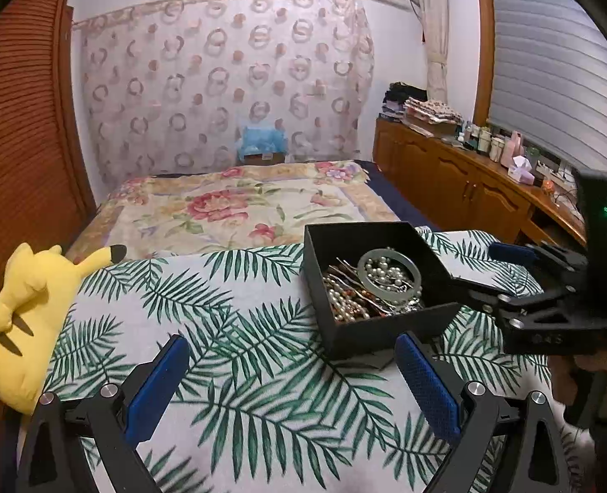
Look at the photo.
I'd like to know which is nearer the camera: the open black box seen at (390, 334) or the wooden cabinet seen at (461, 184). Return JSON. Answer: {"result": "open black box"}
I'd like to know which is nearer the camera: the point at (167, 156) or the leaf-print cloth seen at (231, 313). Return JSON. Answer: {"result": "leaf-print cloth seen at (231, 313)"}
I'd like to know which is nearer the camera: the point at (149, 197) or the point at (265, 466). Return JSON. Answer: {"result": "point at (265, 466)"}
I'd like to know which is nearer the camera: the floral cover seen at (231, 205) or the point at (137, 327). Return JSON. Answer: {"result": "point at (137, 327)"}
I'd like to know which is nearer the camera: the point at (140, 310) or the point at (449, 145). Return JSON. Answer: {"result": "point at (140, 310)"}
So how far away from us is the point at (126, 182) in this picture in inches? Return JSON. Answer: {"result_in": 44.4}
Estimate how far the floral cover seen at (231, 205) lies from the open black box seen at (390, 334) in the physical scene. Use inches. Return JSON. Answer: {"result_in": 36.9}
